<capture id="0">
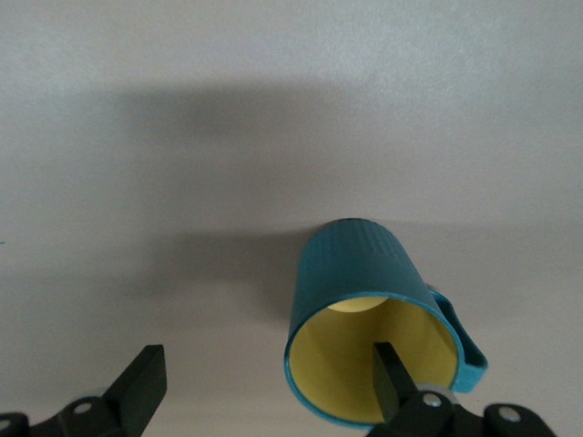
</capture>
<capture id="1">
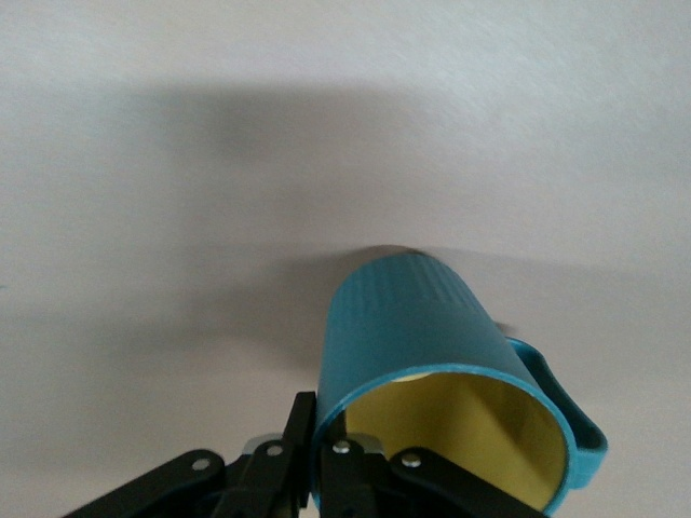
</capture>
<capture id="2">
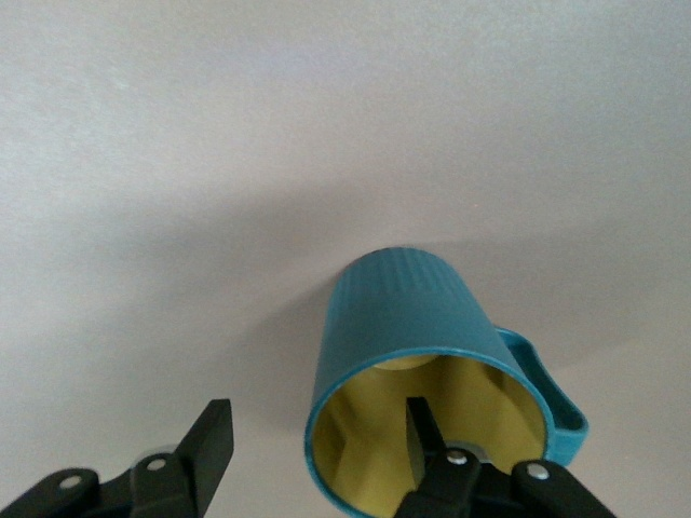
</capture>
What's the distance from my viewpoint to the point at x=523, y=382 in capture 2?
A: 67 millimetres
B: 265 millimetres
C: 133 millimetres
C
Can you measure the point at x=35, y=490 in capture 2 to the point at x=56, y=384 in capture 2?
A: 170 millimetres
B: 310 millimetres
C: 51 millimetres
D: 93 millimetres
A
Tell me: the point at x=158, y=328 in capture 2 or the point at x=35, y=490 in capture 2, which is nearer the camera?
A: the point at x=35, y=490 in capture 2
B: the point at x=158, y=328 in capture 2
A
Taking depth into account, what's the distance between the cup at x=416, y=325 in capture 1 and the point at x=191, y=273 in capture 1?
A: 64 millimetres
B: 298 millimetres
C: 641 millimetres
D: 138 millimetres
D
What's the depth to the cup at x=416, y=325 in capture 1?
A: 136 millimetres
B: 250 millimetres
A
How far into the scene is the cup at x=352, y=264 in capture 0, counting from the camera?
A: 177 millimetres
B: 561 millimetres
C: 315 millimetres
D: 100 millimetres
A
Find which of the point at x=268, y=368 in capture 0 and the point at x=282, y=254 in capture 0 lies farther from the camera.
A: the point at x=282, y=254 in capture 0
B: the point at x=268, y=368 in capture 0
B
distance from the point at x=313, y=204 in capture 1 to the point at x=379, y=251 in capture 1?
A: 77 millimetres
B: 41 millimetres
B
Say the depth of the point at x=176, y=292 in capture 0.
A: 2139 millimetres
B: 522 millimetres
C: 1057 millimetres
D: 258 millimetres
D
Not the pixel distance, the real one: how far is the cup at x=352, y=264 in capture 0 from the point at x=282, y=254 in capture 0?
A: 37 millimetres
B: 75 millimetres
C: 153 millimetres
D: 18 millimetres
B
